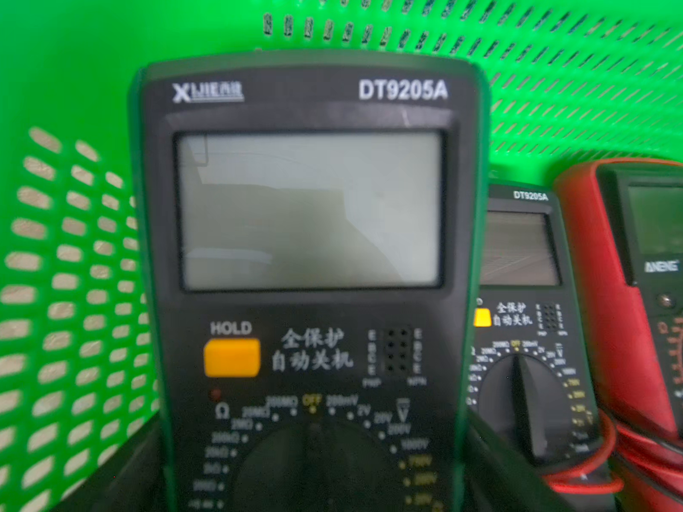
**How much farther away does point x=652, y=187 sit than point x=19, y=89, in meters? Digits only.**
0.102

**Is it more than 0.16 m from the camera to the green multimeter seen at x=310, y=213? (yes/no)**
No

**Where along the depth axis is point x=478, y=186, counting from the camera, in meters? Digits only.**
0.066

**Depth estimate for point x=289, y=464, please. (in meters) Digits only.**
0.063

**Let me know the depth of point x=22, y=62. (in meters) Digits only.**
0.061

